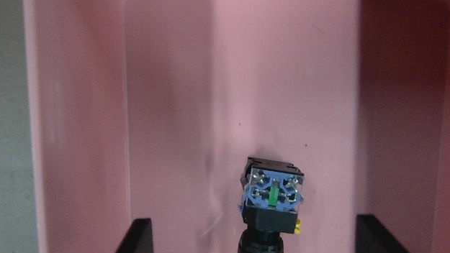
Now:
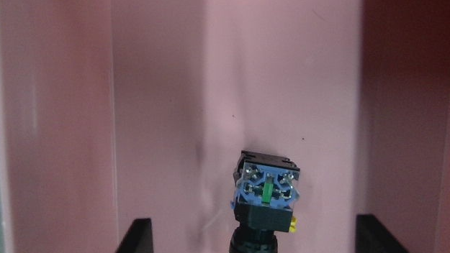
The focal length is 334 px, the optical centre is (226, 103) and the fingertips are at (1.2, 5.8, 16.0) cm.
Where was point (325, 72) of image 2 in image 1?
[326, 82]
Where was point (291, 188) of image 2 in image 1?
[295, 192]
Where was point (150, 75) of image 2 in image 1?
[161, 86]
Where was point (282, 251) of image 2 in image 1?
[288, 252]
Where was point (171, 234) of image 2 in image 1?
[182, 237]
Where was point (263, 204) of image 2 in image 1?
[269, 207]
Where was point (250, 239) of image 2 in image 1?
[258, 241]
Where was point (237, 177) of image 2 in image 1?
[245, 182]
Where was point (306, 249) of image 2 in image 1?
[310, 249]
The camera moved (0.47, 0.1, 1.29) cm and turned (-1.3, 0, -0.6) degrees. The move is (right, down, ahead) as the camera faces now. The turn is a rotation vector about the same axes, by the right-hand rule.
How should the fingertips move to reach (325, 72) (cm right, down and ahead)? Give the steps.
Same point in image 1: (326, 82)
Lens distortion: small
Corrected for the turn = (326, 82) rotated by (1.3, 0, 0.6) degrees = (326, 75)
Disparity in y = 75 - 72 = 3 px, too small to triangulate
Depth ≈ 21.1 cm
Right of the camera = (x - centre x) · depth / focal length = (325 - 226) · 21.1 / 334 = 6.3 cm
Down from the camera = (y - centre y) · depth / focal length = (72 - 103) · 21.1 / 334 = -2.0 cm
Offset = (right, down, depth) - fingertips = (6.3, -2.0, 21.1) - (1.2, 5.8, 16.0) = (5.1, -7.8, 5.1) cm
Would the fingertips close on that exact spot? no
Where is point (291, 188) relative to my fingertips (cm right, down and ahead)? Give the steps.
Same point in image 1: (295, 192)
Lens distortion: small
Corrected for the turn = (295, 192) rotated by (1.3, 0, 0.6) degrees = (294, 185)
Disparity in x = 294 - 291 = 3 px, too small to triangulate
Depth ≈ 19.2 cm
Right of the camera = (x - centre x) · depth / focal length = (291 - 226) · 19.2 / 334 = 3.7 cm
Down from the camera = (y - centre y) · depth / focal length = (188 - 103) · 19.2 / 334 = 4.9 cm
Offset = (right, down, depth) - fingertips = (3.7, 4.9, 19.2) - (1.2, 5.8, 16.0) = (2.5, -0.9, 3.2) cm
Would the fingertips close on that exact spot? no
